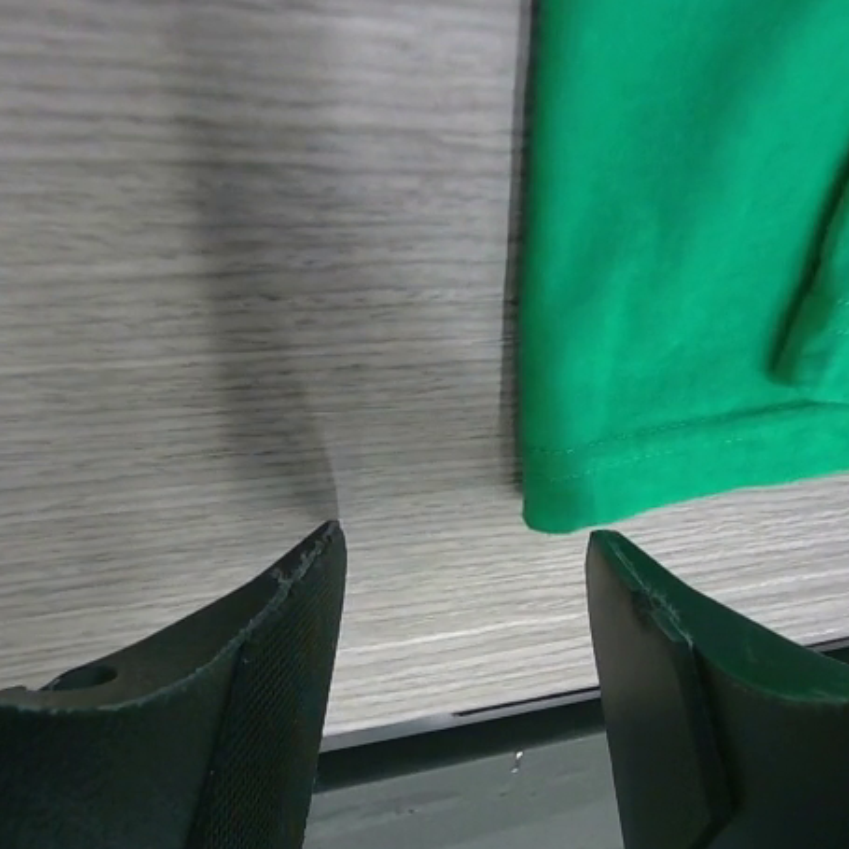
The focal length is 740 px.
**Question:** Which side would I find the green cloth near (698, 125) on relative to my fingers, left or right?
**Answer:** Right

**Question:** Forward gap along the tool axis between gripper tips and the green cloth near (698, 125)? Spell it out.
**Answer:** Four centimetres

